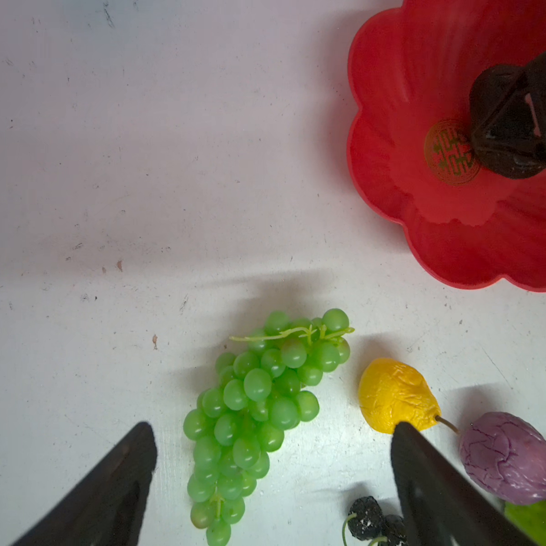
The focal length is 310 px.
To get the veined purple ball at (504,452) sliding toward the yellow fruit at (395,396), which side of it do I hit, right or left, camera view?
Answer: right
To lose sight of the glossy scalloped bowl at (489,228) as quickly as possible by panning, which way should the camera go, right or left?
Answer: left
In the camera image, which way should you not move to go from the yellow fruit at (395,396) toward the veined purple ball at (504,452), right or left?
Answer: left
